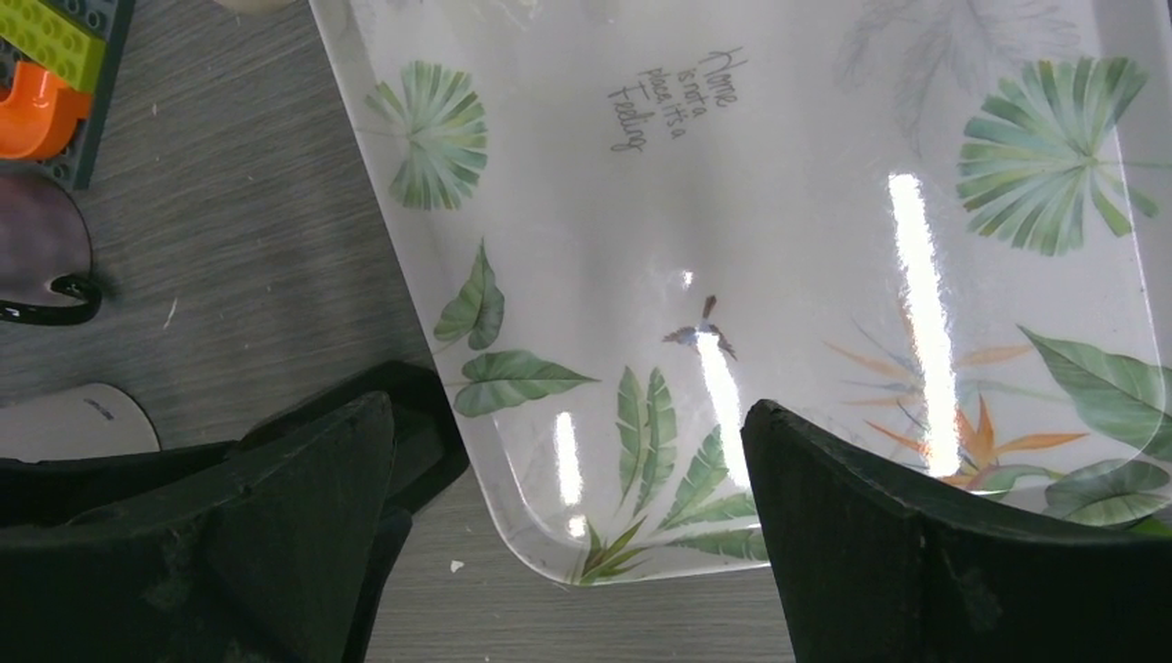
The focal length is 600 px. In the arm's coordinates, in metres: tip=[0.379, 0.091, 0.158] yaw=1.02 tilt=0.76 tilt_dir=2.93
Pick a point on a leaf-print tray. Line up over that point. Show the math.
Leaf-print tray: pixel (811, 206)
Going straight down, the gripper lands at: (661, 331)
Offset right in the image ≈ 0.062 m
Offset up in the image ≈ 0.056 m
Image right, in the arm's axes = (cos(yaw), sin(yaw)) = (cos(1.02), sin(1.02)) = (0.523, 0.852)
Image up, in the arm's axes = (-sin(yaw), cos(yaw)) = (-0.852, 0.523)
Move = offset right * image right + offset up * image up = 0.062 * (0.523, 0.852) + 0.056 * (-0.852, 0.523) = (-0.015, 0.082) m
New position = tip + move = (0.379, 0.091) + (-0.015, 0.082) = (0.364, 0.173) m
Length of the move = sqrt((-0.015)^2 + 0.082^2) = 0.083 m
Lined up before the move (within 0.02 m)? 0.083 >= 0.02, so no
